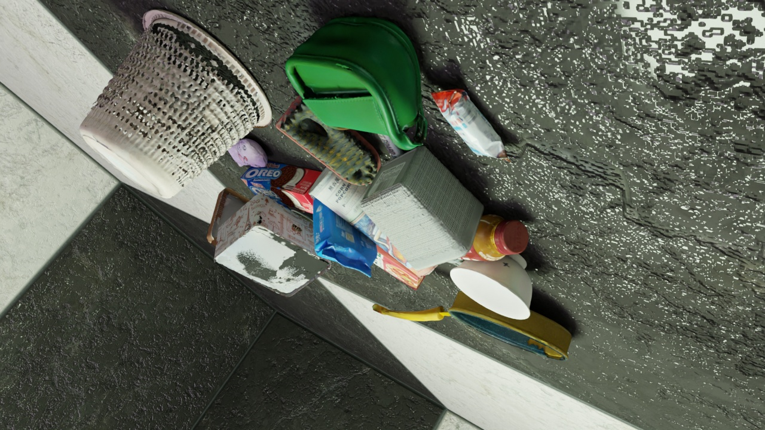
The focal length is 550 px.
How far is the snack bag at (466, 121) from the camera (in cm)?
52.3
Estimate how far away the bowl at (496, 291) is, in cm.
74.5
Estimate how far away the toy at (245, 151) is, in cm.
97.9
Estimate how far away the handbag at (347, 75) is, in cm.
52.9
